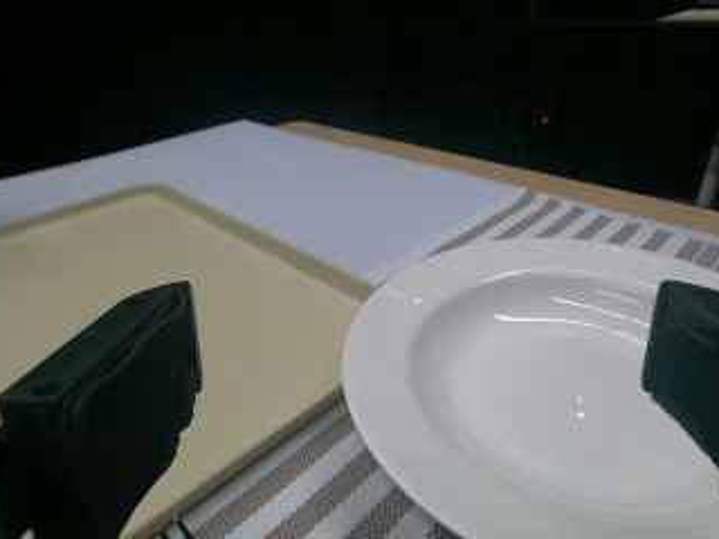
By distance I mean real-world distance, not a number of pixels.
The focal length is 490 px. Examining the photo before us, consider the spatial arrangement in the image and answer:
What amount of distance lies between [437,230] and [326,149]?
266 millimetres

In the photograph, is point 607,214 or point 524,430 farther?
point 607,214

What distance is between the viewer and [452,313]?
0.264 metres

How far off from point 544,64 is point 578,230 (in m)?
1.795

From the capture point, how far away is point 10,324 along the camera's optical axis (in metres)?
0.320

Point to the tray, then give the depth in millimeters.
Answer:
[70,293], 350 millimeters

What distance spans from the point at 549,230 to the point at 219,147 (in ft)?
1.495

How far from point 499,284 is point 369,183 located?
262mm

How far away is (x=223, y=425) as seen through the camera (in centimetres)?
23.3

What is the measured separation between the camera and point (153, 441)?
7.6 centimetres

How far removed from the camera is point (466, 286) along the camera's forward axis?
0.273 meters

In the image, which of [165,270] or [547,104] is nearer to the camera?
[165,270]

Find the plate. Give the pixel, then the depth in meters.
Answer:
(529, 380), 0.237 meters

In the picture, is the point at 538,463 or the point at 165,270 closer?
the point at 538,463

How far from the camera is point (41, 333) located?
12.12 inches

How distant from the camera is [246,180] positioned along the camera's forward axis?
0.539 m

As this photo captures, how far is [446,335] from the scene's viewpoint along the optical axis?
255 mm

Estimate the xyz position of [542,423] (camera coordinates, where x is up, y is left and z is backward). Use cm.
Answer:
(-6.9, -8.2, -21.4)

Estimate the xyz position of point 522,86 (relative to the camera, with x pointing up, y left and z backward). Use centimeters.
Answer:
(70.2, -62.4, -184.3)
